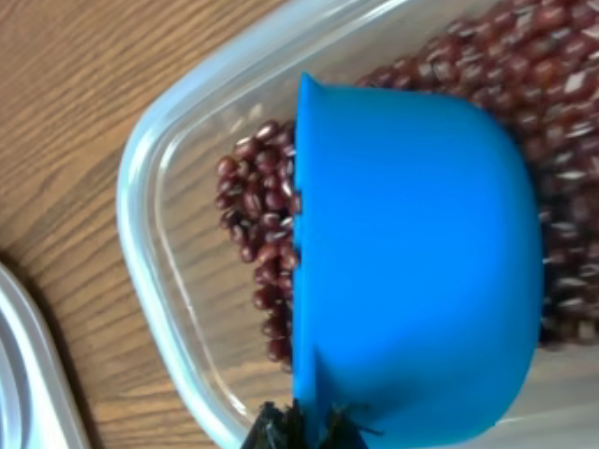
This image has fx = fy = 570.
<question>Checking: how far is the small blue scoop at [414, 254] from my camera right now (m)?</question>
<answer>0.11 metres</answer>
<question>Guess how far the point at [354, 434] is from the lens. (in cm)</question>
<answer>8 centimetres</answer>
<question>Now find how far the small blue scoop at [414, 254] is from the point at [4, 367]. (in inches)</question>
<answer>10 inches</answer>
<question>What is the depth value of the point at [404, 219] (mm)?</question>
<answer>107 millimetres</answer>
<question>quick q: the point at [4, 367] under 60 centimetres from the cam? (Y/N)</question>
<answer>Y</answer>
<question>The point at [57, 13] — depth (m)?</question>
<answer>0.28 metres</answer>
